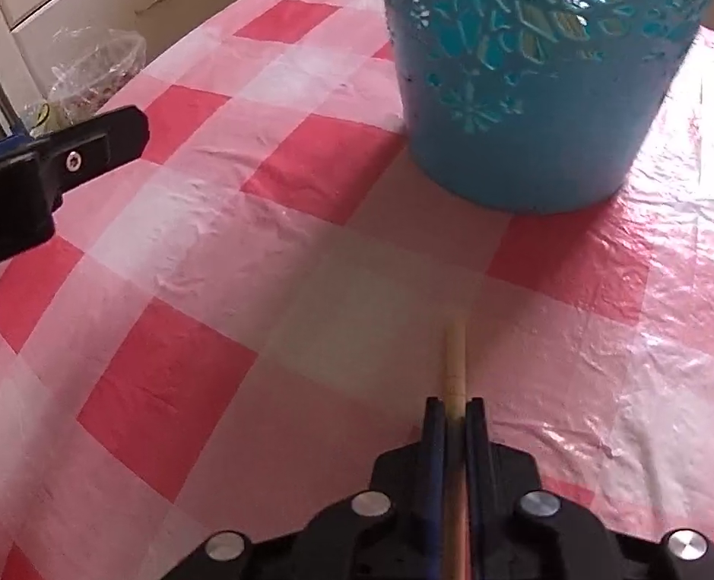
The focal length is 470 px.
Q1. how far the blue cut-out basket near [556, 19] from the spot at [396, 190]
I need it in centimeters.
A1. 9.4 cm

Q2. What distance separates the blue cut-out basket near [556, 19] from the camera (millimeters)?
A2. 98 mm

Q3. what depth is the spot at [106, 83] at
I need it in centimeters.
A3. 71.0 cm

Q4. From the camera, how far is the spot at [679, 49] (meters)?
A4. 0.103 m

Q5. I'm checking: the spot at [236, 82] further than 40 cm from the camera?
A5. no

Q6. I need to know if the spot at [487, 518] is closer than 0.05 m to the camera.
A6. no

